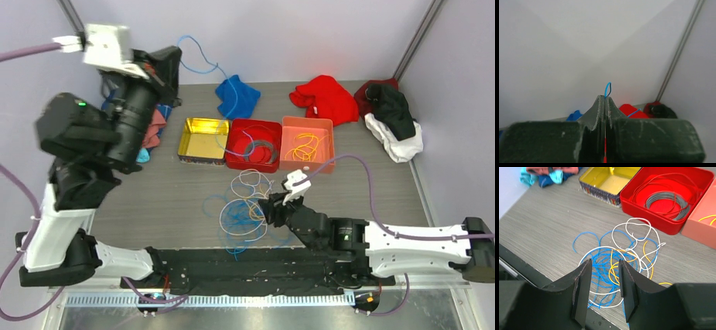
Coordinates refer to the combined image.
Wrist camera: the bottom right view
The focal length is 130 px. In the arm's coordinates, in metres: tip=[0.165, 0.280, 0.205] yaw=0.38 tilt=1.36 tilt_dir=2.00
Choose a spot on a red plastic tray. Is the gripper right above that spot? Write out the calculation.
Red plastic tray: at (652, 218)
Where the gripper would land: (626, 292)
Error right in the picture ~ 0.083 m
Error up in the picture ~ 0.172 m
Picture right, in the arm's axes = (cos(yaw), sin(yaw)) = (cos(0.38), sin(0.38)) = (0.929, 0.371)
Picture up, in the arm's axes = (-sin(yaw), cos(yaw)) = (-0.371, 0.929)
Move = error right * picture right + error up * picture up = 0.083 * (0.929, 0.371) + 0.172 * (-0.371, 0.929) = (0.013, 0.191) m
New position = tip + move = (0.165, 0.280) + (0.013, 0.191) = (0.178, 0.471) m
Distance to move = sqrt(0.013**2 + 0.191**2) = 0.191 m
Lined up (within 0.02 m)? 0.191 >= 0.02, so no
